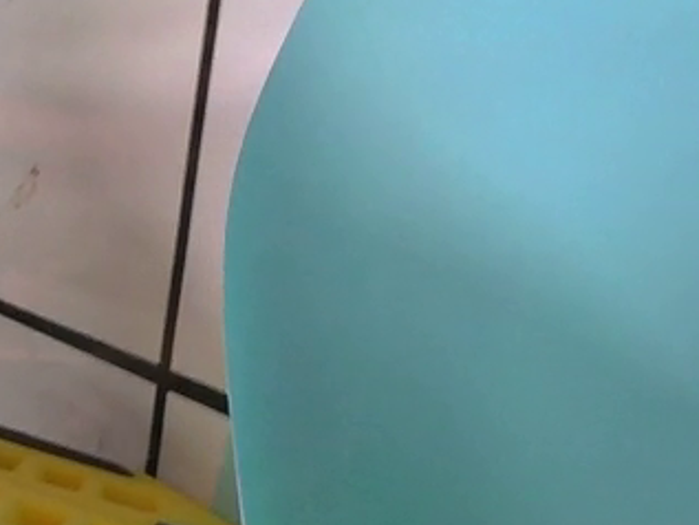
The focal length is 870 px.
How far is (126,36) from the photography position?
0.18 m

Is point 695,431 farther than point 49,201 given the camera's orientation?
No

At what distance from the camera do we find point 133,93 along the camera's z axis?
6.85 inches

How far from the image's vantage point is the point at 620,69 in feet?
0.35

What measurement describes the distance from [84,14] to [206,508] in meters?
0.11

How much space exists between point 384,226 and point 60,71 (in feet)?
0.34

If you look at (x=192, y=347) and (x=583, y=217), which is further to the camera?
(x=192, y=347)

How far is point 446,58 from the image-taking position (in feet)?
0.40

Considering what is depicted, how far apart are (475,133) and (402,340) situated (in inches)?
1.15

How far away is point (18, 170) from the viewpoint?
8.14 inches

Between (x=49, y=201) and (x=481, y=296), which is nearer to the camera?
(x=481, y=296)

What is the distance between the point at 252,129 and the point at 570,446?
0.07m

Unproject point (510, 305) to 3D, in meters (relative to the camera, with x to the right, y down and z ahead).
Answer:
(0.020, 0.006, 0.112)

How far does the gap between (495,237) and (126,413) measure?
90mm

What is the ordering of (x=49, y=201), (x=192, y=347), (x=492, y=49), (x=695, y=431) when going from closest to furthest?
(x=695, y=431) < (x=492, y=49) < (x=192, y=347) < (x=49, y=201)

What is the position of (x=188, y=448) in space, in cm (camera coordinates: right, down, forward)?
(-2.9, 3.4, 15.5)

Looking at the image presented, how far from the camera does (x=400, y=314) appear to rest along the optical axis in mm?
124

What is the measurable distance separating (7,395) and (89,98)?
76 millimetres

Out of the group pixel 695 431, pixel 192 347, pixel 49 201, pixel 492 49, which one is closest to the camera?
pixel 695 431

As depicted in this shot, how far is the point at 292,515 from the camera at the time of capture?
13.4cm

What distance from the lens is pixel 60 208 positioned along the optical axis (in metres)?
0.19

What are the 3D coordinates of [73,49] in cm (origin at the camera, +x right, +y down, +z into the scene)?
(-6.1, -4.7, 19.2)

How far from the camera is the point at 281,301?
0.14 m
